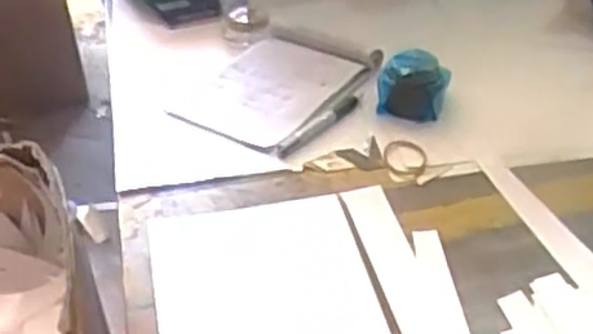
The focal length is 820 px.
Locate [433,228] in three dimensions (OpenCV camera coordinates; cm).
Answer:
(11.8, 5.4, 70.5)

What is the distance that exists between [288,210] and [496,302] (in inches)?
8.65

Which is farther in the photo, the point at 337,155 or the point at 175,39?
the point at 175,39

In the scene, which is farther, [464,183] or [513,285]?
[464,183]

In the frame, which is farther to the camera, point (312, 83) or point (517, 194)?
point (312, 83)

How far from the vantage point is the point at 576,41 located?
39.11 inches

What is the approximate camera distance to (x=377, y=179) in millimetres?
778

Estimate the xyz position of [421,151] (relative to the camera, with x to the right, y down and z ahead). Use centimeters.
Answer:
(12.3, -1.5, 80.4)

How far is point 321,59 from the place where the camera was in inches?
37.33

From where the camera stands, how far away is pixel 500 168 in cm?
77.8

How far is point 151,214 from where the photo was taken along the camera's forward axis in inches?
29.83

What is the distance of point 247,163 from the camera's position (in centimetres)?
82.5

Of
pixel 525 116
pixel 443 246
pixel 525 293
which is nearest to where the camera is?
pixel 525 293

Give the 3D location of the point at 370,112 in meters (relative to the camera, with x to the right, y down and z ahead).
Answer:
(0.077, -0.057, 0.864)

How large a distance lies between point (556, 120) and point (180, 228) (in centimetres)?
39.4

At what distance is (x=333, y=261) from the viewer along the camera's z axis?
765mm

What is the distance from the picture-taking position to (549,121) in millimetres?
833

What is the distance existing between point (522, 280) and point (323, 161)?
0.247 metres

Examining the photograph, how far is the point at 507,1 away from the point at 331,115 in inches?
15.47

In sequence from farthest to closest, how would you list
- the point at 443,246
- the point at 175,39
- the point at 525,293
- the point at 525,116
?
the point at 175,39 > the point at 525,116 > the point at 443,246 > the point at 525,293

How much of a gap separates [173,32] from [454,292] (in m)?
0.624

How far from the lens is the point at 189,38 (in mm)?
1122

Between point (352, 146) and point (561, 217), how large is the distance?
0.710 ft
